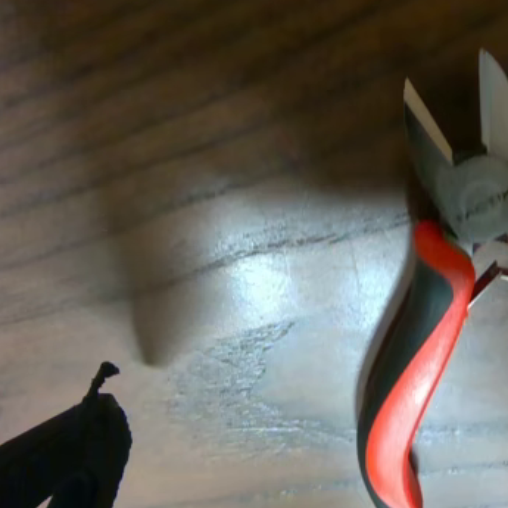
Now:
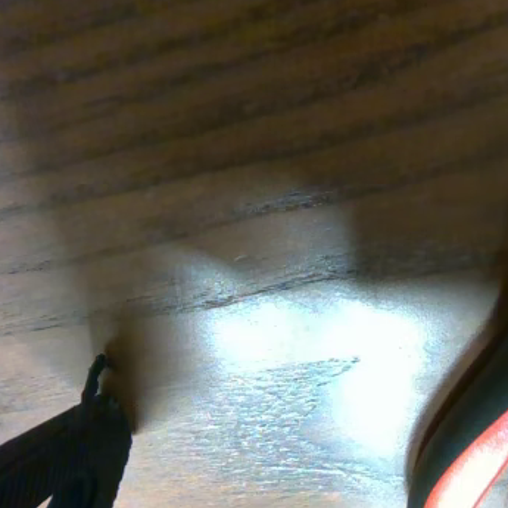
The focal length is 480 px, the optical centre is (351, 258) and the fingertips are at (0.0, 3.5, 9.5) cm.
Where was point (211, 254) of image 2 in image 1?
[150, 242]
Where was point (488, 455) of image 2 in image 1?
[408, 402]
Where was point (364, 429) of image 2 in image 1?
[312, 387]
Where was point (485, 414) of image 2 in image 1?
[400, 362]
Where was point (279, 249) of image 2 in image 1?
[206, 232]
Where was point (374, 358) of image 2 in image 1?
[308, 321]
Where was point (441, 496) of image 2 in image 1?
[376, 441]
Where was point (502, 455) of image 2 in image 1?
[420, 400]
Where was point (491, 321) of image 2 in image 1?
[402, 278]
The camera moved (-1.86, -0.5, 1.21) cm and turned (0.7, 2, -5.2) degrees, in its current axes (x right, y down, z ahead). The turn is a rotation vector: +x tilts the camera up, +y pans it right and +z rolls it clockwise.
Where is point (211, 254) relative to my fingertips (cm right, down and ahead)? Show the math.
Match in image 1: (150, 242)
Lens distortion: small
Corrected for the turn = (150, 242) rotated by (-0.7, -2, 5.2) degrees = (132, 228)
Parallax in x = 132 - 211 = -79 px
Pixels from centre = 132 - 351 = -219 px
Depth = (focal length * move right - pixels from centre * move ahead) / parallax = (480 * (-1.86) - (-219) * 1.21) / (-79) = (-892.8 - (-264.99)) / (-79) = -627.81 / (-79) = 7.9 cm
Right of the camera = (x - centre x) * depth / focal length = (211 - 351) * 7.9 / 480 = -2.3 cm
Down from the camera = (y - centre y) * depth / focal length = (254 - 258) * 7.9 / 480 = -0.1 cm
Offset = (right, down, depth) - fingertips = (-2.3, -0.1, 7.9) - (0.0, 3.5, 9.5) = (-2.3, -3.6, -1.6) cm
Would the fingertips close on that exact spot? no
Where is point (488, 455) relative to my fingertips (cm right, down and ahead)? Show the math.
Match in image 1: (408, 402)
Lens distortion: small
Corrected for the turn = (408, 402) rotated by (-0.7, -2, 5.2) degrees = (378, 412)
Parallax in x = 378 - 488 = -110 px
Pixels from centre = 378 - 351 = 27 px
Depth = (focal length * move right - pixels from centre * move ahead) / parallax = (480 * (-1.86) - 27 * 1.21) / (-110) = (-892.8 - 32.67) / (-110) = -925.47 / (-110) = 8.4 cm
Right of the camera = (x - centre x) * depth / focal length = (488 - 351) * 8.4 / 480 = 2.4 cm
Down from the camera = (y - centre y) * depth / focal length = (455 - 258) * 8.4 / 480 = 3.4 cm
Offset = (right, down, depth) - fingertips = (2.4, 3.4, 8.4) - (0.0, 3.5, 9.5) = (2.4, -0.1, -1.1) cm
Would the fingertips close on that exact spot? maybe
